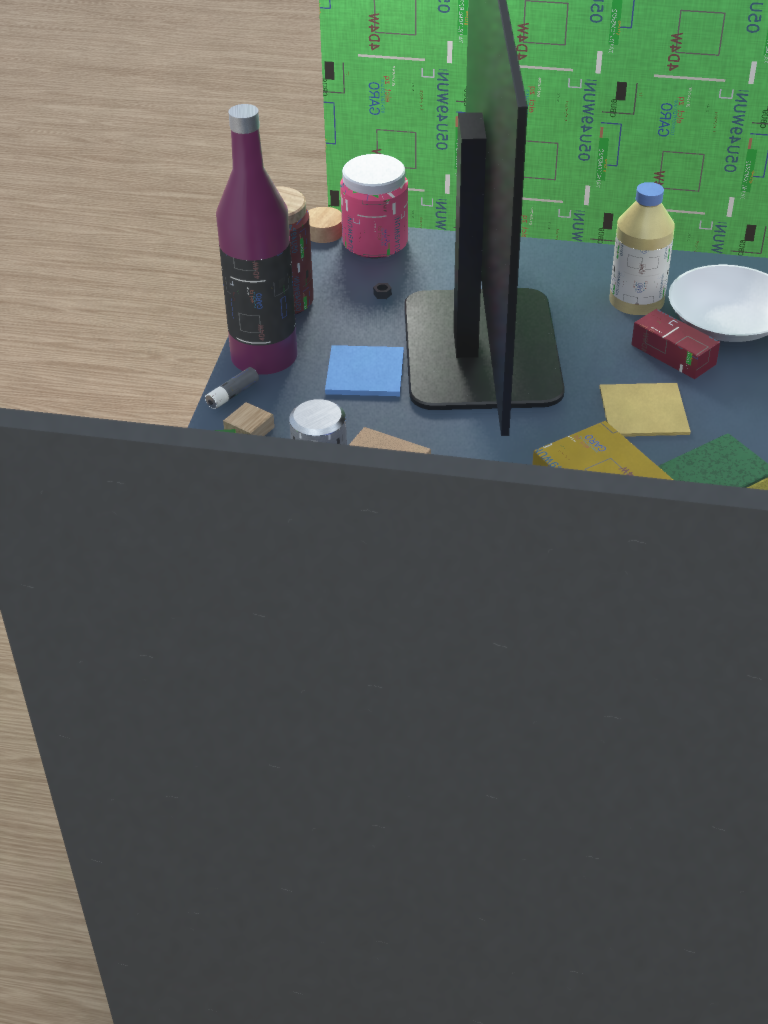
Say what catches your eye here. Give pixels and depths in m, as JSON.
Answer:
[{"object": "monitor", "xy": [486, 254], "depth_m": 1.522}, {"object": "bottle", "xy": [642, 253], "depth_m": 1.667}]

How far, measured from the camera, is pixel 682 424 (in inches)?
61.69

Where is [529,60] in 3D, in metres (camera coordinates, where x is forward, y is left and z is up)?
(2.023, -0.200, 0.621)

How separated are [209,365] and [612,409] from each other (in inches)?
48.64

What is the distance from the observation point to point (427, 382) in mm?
1618

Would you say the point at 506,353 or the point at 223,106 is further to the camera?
the point at 223,106

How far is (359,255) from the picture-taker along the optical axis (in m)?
1.82

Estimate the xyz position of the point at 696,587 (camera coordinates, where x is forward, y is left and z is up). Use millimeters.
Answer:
(1008, -214, -52)

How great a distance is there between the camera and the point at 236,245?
1.54 meters

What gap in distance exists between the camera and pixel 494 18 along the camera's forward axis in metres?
1.36

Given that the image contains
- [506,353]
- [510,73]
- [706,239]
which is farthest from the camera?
[706,239]

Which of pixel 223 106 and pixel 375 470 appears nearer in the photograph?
pixel 375 470

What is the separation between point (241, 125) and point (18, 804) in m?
0.98

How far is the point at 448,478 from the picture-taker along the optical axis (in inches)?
38.68

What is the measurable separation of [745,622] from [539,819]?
0.950 ft

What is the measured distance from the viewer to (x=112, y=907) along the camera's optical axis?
1434 mm

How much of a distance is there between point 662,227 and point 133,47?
2.35m

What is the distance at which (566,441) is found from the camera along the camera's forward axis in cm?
147.6
